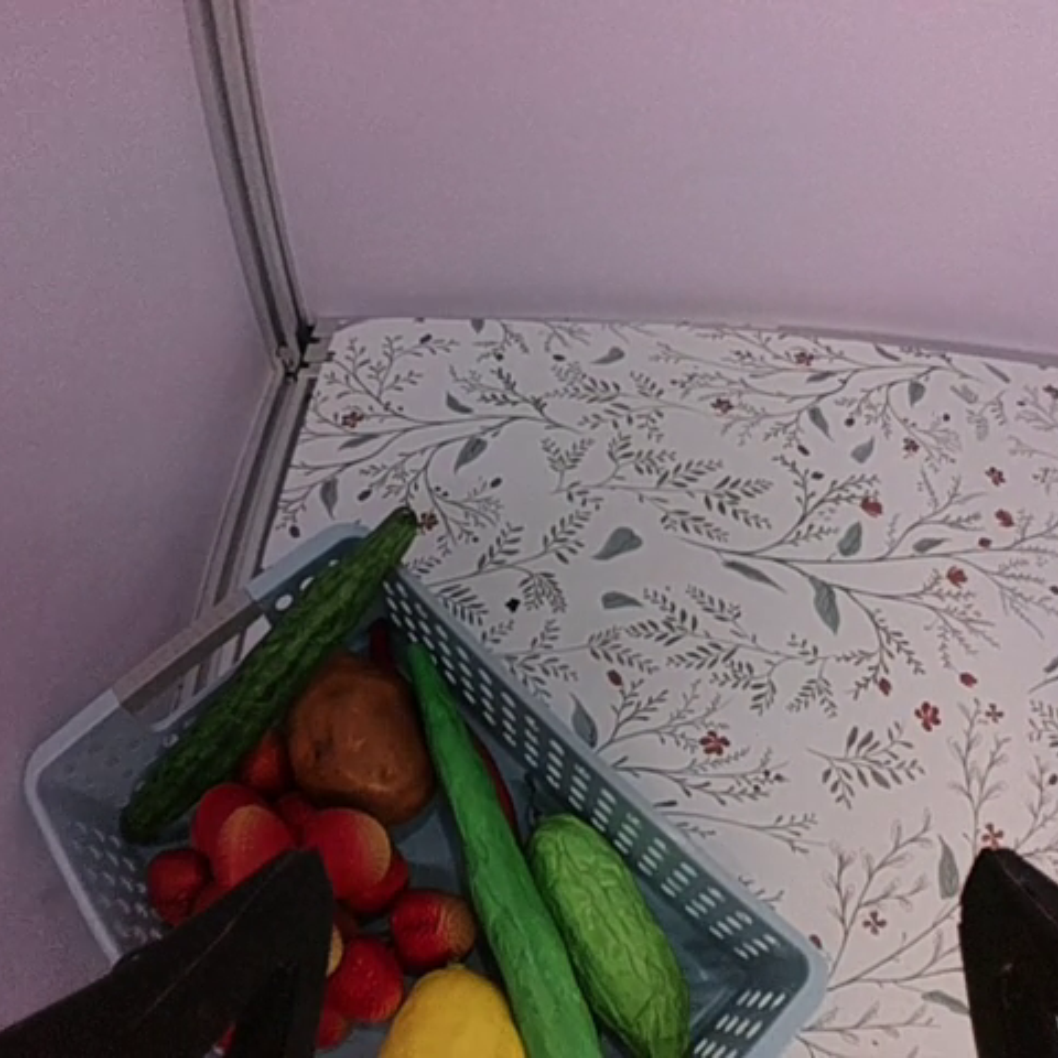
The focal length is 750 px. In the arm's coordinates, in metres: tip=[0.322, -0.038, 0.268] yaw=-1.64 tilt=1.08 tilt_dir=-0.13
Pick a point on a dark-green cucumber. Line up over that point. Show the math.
Dark-green cucumber: at (314, 627)
Spot straight below the gripper: (582, 965)
Offset right in the picture: about -0.123 m
Offset up in the picture: about 0.127 m
Picture right, in the arm's axes = (cos(yaw), sin(yaw)) = (cos(-1.64), sin(-1.64)) = (-0.069, -0.998)
Picture up, in the arm's axes = (-sin(yaw), cos(yaw)) = (0.998, -0.069)
Move = offset right * picture right + offset up * picture up = -0.123 * (-0.069, -0.998) + 0.127 * (0.998, -0.069) = (0.135, 0.114) m
Goal = tip + move = (0.322, -0.038) + (0.135, 0.114) = (0.457, 0.076) m
Distance to move = sqrt(0.135^2 + 0.114^2) = 0.177 m
Lined up before the move (within 0.02 m)? 0.177 >= 0.02, so no
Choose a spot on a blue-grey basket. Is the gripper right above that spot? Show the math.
Blue-grey basket: at (754, 975)
Spot straight below the gripper: (582, 965)
Offset right in the picture: about 0.078 m
Offset up in the picture: about -0.005 m
Picture right, in the arm's axes = (cos(yaw), sin(yaw)) = (cos(-1.64), sin(-1.64)) = (-0.069, -0.998)
Picture up, in the arm's axes = (-sin(yaw), cos(yaw)) = (0.998, -0.069)
Move = offset right * picture right + offset up * picture up = 0.078 * (-0.069, -0.998) + (-0.005) * (0.998, -0.069) = (-0.010, -0.077) m
Goal = tip + move = (0.322, -0.038) + (-0.010, -0.077) = (0.312, -0.115) m
Distance to move = sqrt((-0.010)^2 + (-0.077)^2) = 0.078 m
Lined up (within 0.02 m)? 0.078 >= 0.02, so no
